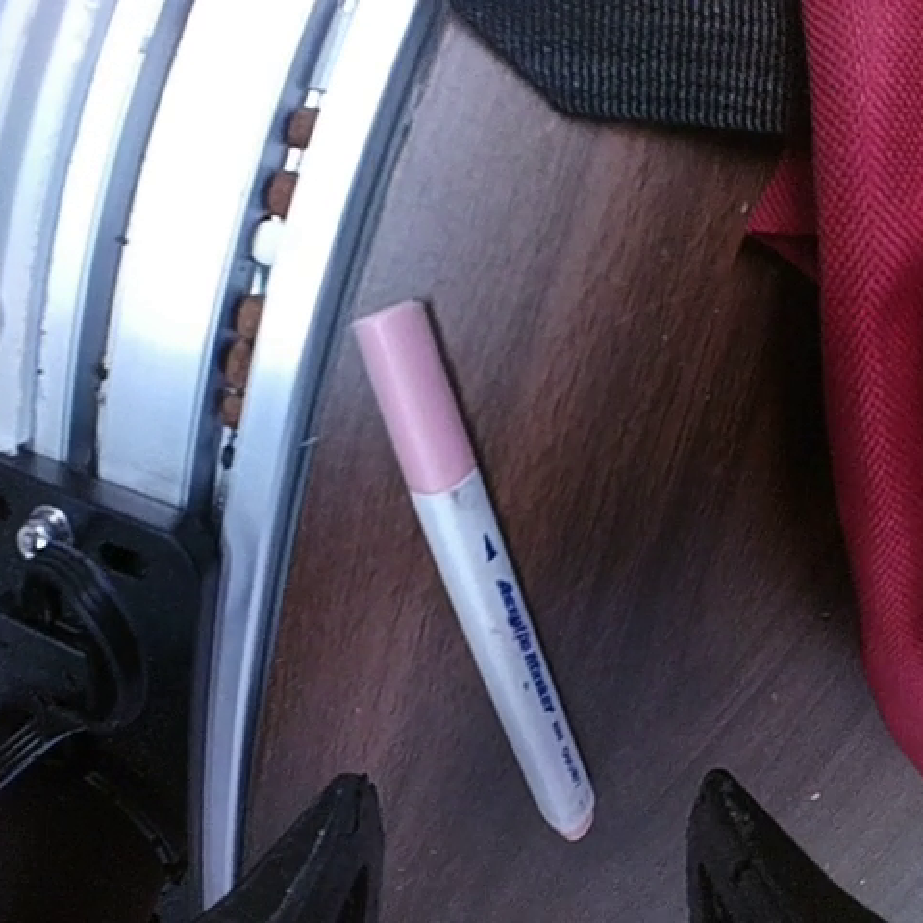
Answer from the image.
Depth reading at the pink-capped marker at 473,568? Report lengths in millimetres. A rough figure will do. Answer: 112mm, roughly.
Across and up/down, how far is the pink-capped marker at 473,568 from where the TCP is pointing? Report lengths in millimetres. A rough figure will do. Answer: Adjust 10mm to the left and 24mm up.
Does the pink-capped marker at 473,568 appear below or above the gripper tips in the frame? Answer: In the frame, the pink-capped marker at 473,568 is above the gripper tips.
